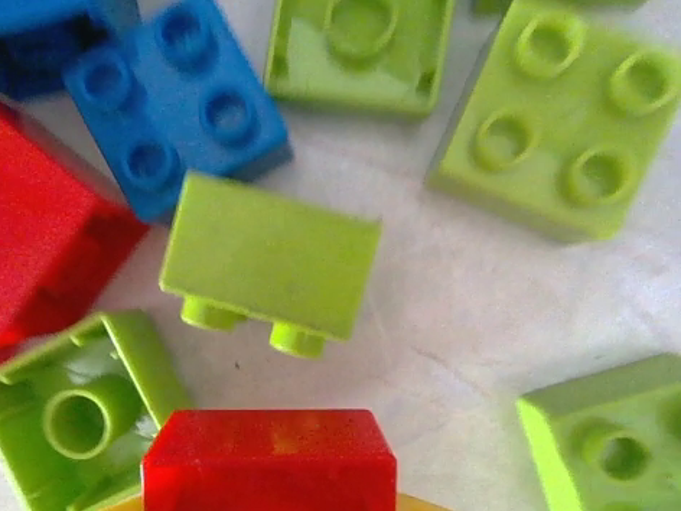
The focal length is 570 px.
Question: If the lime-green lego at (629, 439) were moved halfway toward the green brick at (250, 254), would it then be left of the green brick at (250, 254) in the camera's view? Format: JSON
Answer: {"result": "no"}

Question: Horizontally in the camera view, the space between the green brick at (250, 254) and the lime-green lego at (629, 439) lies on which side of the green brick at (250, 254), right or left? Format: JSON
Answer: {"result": "right"}

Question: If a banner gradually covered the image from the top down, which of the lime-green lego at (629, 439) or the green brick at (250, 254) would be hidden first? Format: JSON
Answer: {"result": "the green brick"}

